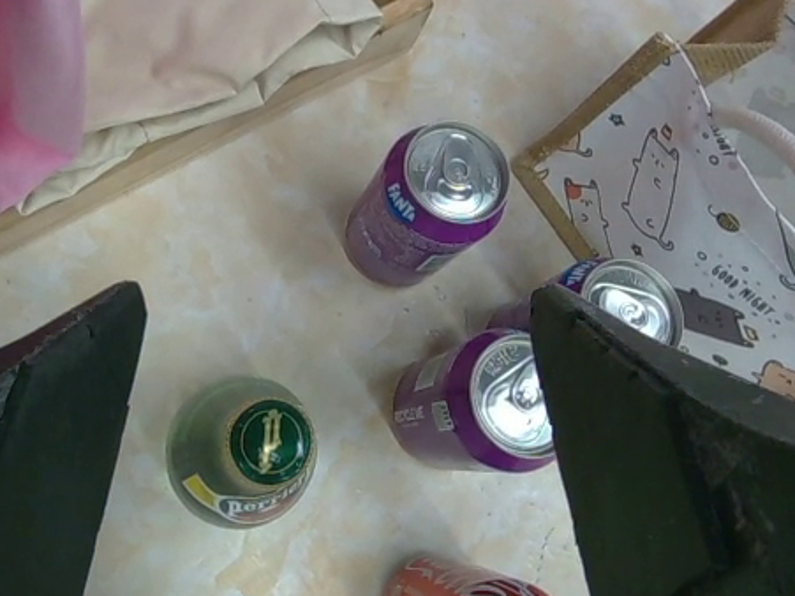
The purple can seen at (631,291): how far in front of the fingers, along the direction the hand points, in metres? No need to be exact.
Roughly 0.10m.
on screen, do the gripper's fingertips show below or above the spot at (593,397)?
Above.
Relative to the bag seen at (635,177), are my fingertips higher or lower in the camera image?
Lower.
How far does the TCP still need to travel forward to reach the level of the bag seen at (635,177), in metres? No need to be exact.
Roughly 0.18m.
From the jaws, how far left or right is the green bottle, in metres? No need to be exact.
Left 0.03m.
